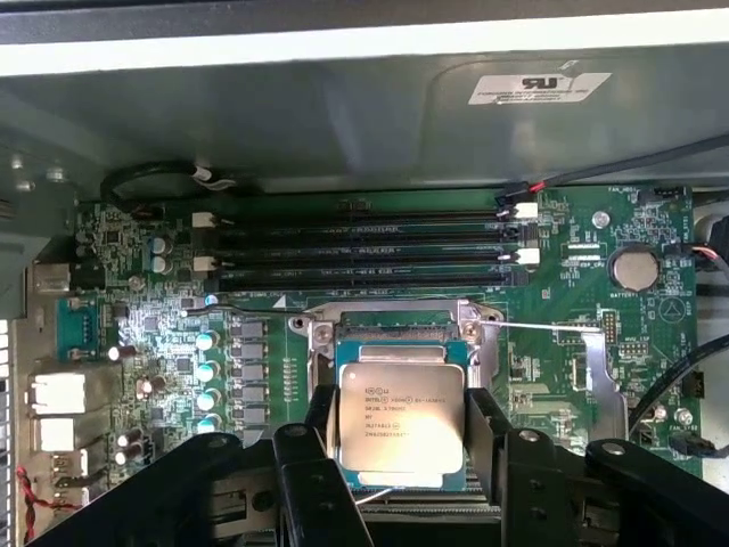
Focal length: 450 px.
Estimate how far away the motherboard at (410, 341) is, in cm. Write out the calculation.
Real size ≈ 30.7 cm
Opposite edges: (51, 354), (695, 331)
Apparent size = √((695 - 51)² + (354 - 331)²) = 644 px
Distance from the camera = focal length · real size / apparent size = 450 · 30.7 / 644 = 21.5 cm
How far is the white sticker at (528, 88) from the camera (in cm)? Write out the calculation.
Real size ≈ 3.0 cm
Opposite edges: (474, 90), (597, 87)
Apparent size = √((597 - 474)² + (90 - 87)²) = 123 px
Distance from the camera = focal length · real size / apparent size = 450 · 3.0 / 123 = 11.0 cm
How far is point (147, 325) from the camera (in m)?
0.22
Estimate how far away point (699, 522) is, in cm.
7.5
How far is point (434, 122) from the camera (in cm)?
13.3
